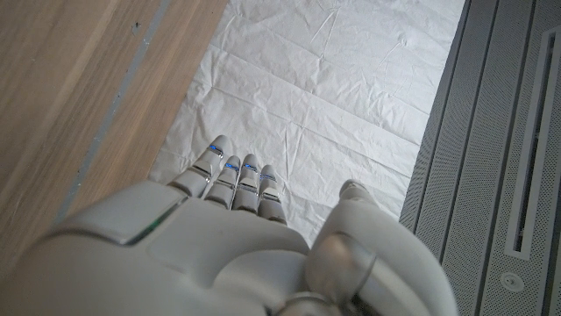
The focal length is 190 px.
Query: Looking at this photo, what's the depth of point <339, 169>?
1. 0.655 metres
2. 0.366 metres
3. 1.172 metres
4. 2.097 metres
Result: 1.
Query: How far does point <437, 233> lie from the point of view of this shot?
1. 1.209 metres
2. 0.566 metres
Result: 1.
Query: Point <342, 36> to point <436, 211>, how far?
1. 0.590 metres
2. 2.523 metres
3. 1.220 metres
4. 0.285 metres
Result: 3.
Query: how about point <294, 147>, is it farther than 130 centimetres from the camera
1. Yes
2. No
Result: 2.
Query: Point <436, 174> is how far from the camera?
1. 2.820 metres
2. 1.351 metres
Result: 2.
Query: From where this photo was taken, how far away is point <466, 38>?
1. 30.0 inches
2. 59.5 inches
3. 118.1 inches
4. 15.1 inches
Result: 2.
